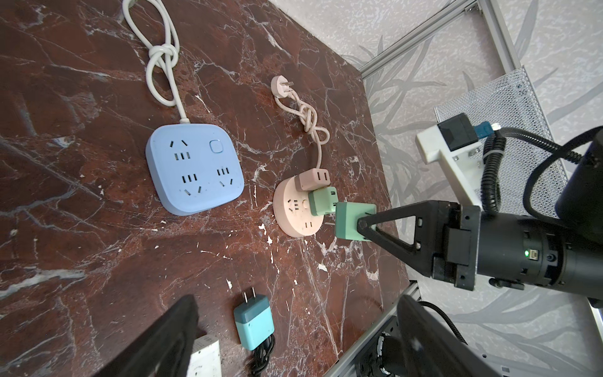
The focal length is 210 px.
If the green plug at (x=323, y=197) and the blue square power strip at (x=191, y=153) were packed into a tray keeping their left-to-right order from the photo, which end would the green plug at (x=323, y=197) go in, right or left?
right
An arrow drawn on the photo from the green plug at (x=323, y=197) to the blue square power strip at (x=191, y=153) points which way horizontally, right or left?
left
